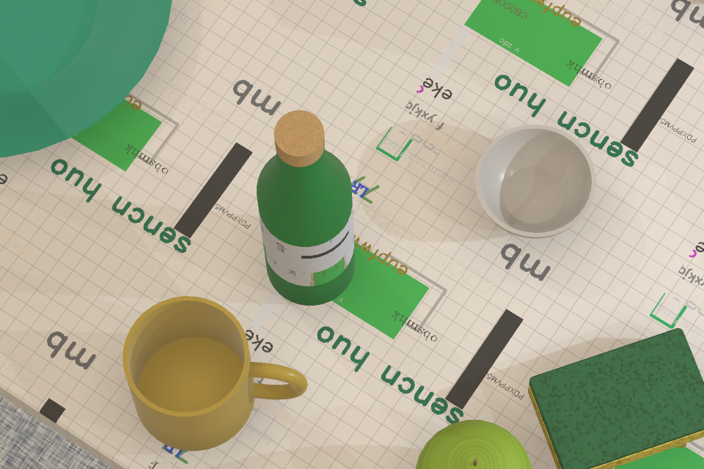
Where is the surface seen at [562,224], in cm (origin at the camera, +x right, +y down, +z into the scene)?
(14.1, -0.7, 187.5)

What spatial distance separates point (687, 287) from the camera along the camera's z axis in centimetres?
187.3

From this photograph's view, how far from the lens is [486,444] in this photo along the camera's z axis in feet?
5.80

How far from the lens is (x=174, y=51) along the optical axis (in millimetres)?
1940

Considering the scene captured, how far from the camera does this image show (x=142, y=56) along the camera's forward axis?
1.92 m

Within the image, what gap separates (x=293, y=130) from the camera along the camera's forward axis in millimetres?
1668

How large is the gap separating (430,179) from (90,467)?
81.8cm

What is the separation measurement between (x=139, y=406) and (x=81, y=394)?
73 millimetres

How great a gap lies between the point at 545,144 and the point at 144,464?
13.63 inches

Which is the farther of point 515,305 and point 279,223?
point 515,305

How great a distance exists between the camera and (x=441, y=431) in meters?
1.79

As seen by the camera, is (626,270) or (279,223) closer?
(279,223)

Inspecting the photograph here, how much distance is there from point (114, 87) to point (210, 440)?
0.854 feet

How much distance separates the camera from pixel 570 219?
187.3 centimetres

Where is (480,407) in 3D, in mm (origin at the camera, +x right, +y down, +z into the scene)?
(85, 114, 1847)

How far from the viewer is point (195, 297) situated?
5.883 feet

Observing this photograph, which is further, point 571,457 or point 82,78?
point 82,78
